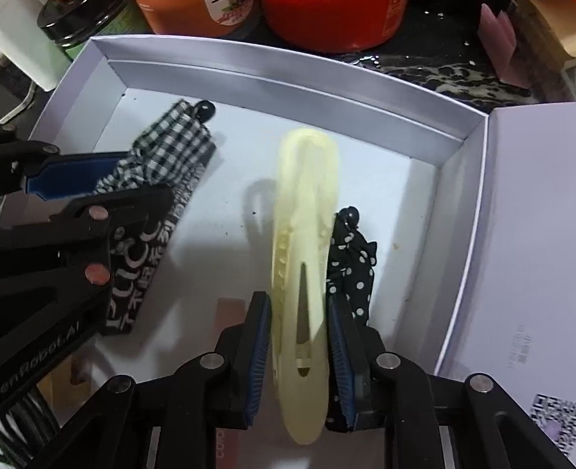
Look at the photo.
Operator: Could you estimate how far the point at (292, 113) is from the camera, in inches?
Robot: It's roughly 6.3 in from the lens.
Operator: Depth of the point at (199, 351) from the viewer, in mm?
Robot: I'd estimate 149 mm.
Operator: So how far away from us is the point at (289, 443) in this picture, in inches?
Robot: It's about 5.4 in away.
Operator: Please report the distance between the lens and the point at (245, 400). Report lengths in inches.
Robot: Close to 2.6 in.
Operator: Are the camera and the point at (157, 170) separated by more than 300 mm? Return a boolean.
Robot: False
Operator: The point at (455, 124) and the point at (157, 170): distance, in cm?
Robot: Somewhere around 13.3 cm.
